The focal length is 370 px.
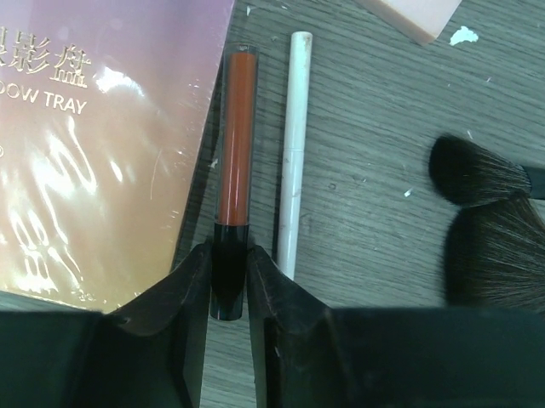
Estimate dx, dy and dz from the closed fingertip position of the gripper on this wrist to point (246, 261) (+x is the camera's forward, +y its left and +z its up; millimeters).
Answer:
(-9, -9, -2)

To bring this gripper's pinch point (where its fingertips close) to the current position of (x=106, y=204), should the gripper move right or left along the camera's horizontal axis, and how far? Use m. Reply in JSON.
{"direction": "left", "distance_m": 0.047}

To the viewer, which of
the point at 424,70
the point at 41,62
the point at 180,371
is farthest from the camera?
the point at 424,70

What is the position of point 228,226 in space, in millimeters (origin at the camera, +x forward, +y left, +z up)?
(133, 16, -8)

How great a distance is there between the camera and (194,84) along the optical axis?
13.9 cm

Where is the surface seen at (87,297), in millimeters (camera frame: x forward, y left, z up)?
(146, 77, -39)

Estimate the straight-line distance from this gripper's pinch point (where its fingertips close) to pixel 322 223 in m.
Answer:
0.041

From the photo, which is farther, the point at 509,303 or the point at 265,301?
the point at 509,303

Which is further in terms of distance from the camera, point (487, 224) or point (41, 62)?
point (487, 224)

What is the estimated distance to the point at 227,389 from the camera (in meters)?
0.161

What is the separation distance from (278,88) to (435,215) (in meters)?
0.083

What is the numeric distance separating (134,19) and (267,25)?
1.97 inches

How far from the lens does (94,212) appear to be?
140 millimetres

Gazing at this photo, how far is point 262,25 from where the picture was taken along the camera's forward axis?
140 mm

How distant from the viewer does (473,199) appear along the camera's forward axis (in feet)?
0.478

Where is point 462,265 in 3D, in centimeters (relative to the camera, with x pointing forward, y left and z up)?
(15.8, -7.7, -2.5)

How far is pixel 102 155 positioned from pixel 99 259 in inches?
1.69

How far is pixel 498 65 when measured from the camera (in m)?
0.154

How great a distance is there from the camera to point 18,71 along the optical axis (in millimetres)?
129

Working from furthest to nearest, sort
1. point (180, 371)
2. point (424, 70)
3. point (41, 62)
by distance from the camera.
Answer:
point (424, 70) > point (41, 62) > point (180, 371)

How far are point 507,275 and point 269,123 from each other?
11.1cm

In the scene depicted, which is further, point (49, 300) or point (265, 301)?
point (49, 300)

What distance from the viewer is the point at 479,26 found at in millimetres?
150

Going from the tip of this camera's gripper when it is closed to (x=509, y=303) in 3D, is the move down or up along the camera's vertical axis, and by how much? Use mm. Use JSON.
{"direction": "down", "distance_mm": 20}

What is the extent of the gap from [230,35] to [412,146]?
0.084 m

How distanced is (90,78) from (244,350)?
0.128 metres

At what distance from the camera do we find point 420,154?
0.155 m
